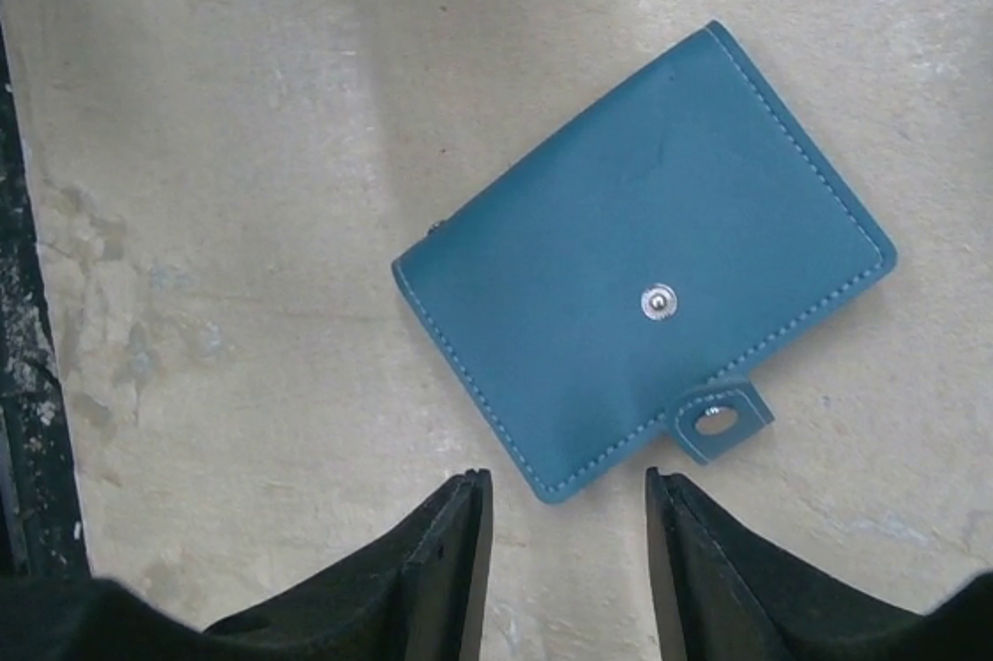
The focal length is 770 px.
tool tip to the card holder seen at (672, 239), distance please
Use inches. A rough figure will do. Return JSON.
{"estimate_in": 3}
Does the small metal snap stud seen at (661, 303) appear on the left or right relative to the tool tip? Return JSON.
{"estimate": "right"}
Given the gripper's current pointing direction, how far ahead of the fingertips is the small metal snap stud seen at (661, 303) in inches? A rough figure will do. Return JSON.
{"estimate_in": 2}
